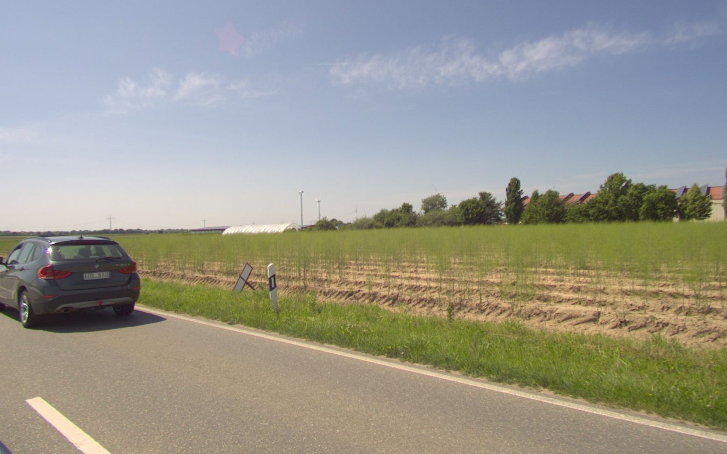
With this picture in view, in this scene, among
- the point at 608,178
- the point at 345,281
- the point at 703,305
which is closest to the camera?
the point at 703,305

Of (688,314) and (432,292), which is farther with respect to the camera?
(432,292)

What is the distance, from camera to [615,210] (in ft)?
255

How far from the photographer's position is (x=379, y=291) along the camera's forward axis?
1335 cm

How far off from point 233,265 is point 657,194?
78.6m

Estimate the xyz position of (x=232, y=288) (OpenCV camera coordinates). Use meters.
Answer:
(-3.89, 1.77, 12.90)

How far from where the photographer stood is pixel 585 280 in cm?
1330

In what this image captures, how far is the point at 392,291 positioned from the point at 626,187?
273 feet

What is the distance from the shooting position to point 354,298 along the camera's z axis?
11.4 meters

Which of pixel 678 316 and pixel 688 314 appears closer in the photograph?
pixel 678 316

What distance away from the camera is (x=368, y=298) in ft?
36.5

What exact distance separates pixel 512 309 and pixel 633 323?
2024 mm

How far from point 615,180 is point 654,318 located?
8328 centimetres

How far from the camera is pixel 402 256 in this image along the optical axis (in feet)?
58.8

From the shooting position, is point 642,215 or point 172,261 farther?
point 642,215

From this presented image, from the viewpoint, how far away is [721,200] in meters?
78.9

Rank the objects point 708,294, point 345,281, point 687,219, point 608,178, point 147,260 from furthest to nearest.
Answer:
1. point 608,178
2. point 687,219
3. point 345,281
4. point 708,294
5. point 147,260

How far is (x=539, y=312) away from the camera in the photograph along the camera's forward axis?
27.8ft

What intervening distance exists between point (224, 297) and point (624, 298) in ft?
28.9

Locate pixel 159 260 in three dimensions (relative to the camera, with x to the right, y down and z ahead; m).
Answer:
(-3.10, 0.49, 6.59)

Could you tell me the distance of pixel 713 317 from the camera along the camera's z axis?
7015 mm

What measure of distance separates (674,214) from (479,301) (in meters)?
81.2

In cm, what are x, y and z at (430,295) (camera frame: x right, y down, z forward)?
(154, 154, 1028)
